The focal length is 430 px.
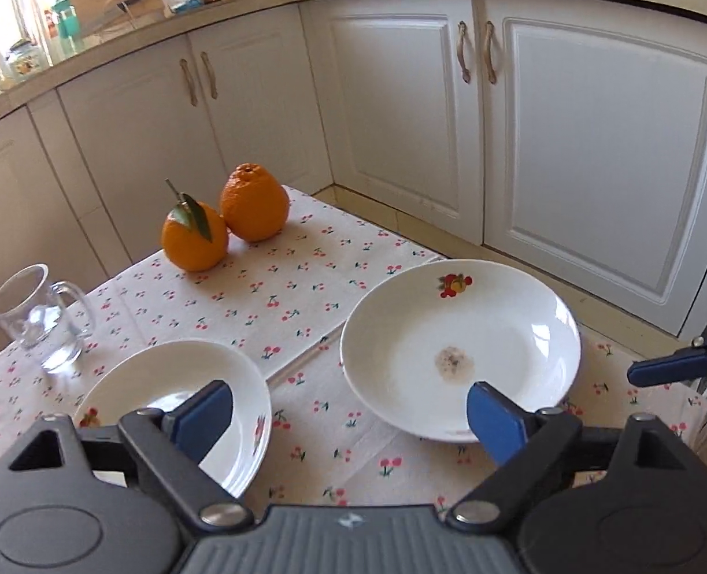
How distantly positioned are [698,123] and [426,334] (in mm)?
662

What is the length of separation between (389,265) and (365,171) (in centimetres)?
100.7

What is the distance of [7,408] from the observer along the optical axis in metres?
0.348

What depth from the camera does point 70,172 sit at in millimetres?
923

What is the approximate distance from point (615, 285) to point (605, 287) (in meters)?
0.031

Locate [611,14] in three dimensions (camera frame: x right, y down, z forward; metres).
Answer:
(0.461, -0.484, 0.549)

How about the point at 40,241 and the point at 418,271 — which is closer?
the point at 418,271

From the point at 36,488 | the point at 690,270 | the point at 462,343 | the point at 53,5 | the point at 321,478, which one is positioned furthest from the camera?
the point at 53,5

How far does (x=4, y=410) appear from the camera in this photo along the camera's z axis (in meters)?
0.348

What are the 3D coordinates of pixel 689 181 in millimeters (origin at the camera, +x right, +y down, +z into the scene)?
(635, -198, 610)

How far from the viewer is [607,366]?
30.3 cm

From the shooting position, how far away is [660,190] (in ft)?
2.210

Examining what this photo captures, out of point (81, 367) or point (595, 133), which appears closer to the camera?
point (81, 367)

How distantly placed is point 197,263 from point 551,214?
804 millimetres

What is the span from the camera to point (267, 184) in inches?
18.94

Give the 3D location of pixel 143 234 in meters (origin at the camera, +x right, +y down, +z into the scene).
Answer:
(-0.615, -0.152, 1.152)

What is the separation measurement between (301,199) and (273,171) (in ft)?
2.786

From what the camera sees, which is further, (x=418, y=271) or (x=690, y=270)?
(x=690, y=270)

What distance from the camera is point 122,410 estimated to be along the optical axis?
1.070ft

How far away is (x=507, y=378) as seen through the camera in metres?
0.307

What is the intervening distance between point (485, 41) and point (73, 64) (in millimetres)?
956

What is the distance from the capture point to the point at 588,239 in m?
0.882

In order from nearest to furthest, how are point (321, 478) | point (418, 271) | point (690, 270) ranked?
point (321, 478), point (418, 271), point (690, 270)
